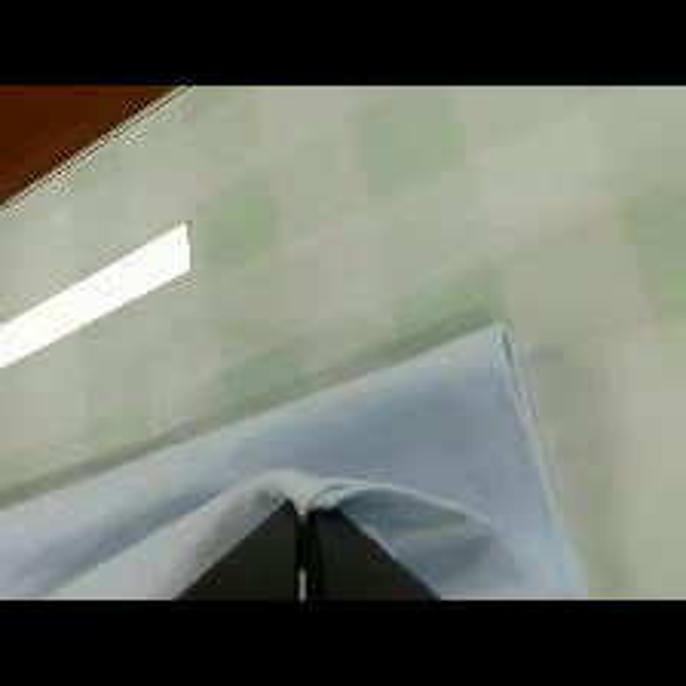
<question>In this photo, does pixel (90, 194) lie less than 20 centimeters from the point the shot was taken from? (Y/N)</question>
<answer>N</answer>
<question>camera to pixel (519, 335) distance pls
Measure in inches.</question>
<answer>9.0 inches</answer>
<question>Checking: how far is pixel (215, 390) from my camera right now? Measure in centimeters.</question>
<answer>28.5 centimeters</answer>
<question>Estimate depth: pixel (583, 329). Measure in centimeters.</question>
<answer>21.6 centimeters</answer>
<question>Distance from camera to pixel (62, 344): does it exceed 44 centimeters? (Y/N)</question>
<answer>N</answer>
